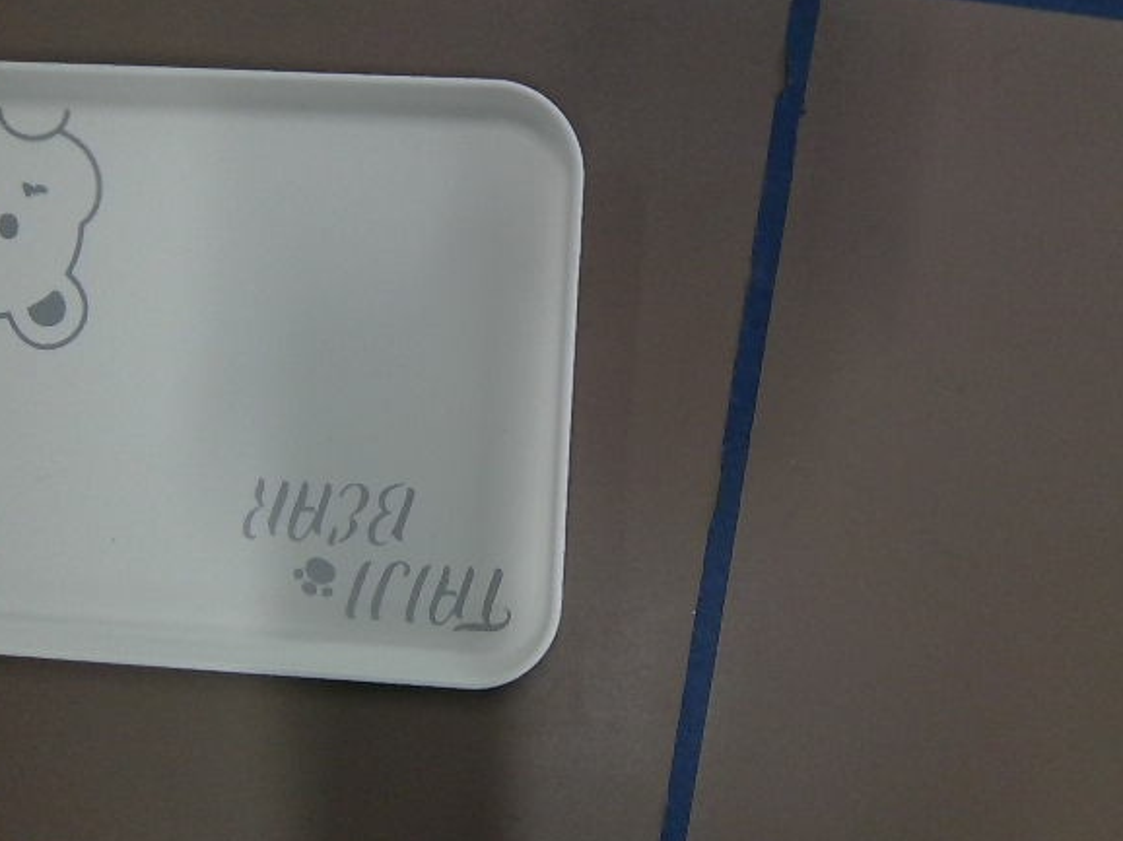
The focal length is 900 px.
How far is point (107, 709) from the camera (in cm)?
35.4
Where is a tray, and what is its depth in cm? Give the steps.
Position in the image: (294, 360)
Edge pixels: (243, 672), (265, 75)
Span in the image = sqrt((265 - 243)^2 + (672 - 75)^2) = 597 px
Actual span: about 22.5 cm
Depth = focal length * actual span / span in the image = 900 * 22.5 / 597 = 33.9 cm
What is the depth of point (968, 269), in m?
0.328
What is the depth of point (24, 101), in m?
0.336
